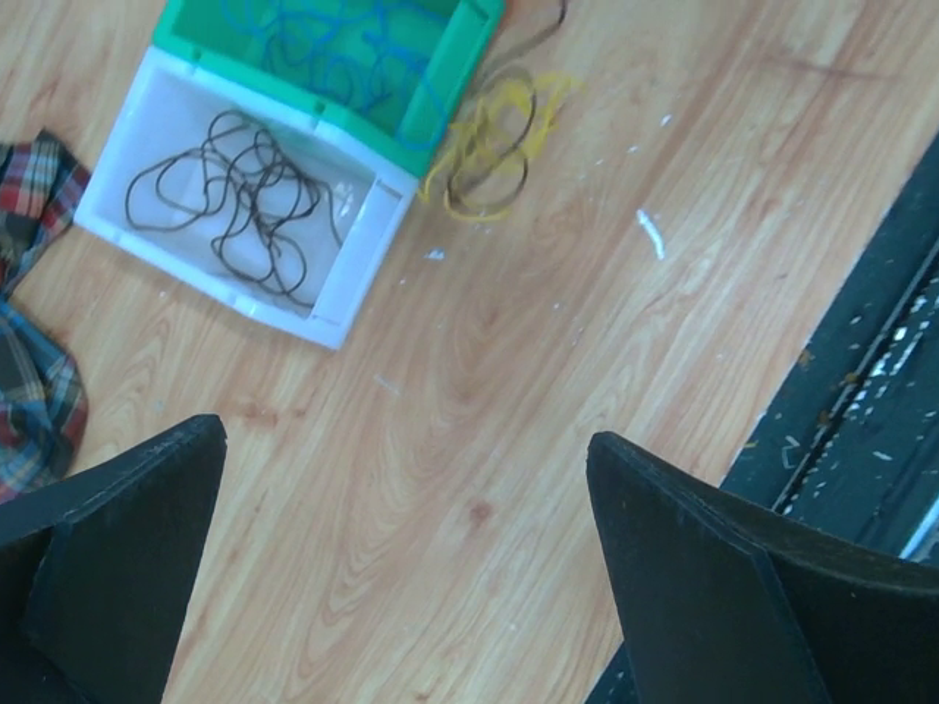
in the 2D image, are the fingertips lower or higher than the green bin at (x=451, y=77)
The fingertips are lower in the 2D image.
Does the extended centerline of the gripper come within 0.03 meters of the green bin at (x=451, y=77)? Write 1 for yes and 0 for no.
0
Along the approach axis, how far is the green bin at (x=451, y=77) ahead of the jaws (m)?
0.300 meters or so.
